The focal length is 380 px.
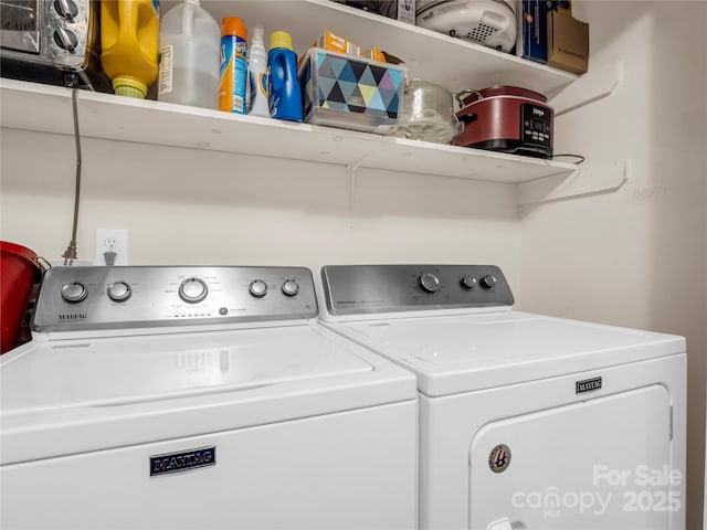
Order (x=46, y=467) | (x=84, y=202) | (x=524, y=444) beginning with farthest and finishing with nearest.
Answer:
(x=84, y=202)
(x=524, y=444)
(x=46, y=467)

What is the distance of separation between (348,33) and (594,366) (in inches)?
44.8

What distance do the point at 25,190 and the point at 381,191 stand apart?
1121 millimetres

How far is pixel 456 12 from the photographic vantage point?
48.2 inches

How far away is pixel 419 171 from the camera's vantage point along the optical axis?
154 cm

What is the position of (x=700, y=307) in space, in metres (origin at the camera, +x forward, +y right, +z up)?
(1.10, 1.00, -0.12)

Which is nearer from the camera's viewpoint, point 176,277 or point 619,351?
point 619,351

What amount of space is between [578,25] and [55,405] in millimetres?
1892

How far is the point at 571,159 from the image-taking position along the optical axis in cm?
154

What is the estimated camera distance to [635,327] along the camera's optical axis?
49.9 inches

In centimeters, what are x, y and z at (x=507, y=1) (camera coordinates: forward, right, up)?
(131, 53, 91)

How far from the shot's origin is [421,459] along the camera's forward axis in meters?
0.61

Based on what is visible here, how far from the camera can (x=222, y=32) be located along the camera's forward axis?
1.02m

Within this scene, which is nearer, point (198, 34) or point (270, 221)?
point (198, 34)

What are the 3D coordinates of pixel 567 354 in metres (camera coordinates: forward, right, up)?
(0.71, 0.40, -0.17)

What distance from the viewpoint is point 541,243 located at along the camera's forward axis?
1.65m

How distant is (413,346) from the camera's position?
79cm

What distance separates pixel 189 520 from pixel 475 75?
1.58m

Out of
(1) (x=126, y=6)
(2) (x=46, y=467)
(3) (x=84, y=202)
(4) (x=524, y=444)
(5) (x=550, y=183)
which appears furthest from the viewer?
(5) (x=550, y=183)

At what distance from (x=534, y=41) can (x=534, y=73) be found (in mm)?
113

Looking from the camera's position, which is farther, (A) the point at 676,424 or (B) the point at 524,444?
(A) the point at 676,424

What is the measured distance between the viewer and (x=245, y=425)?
19.7 inches

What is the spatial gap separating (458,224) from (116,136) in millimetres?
1283
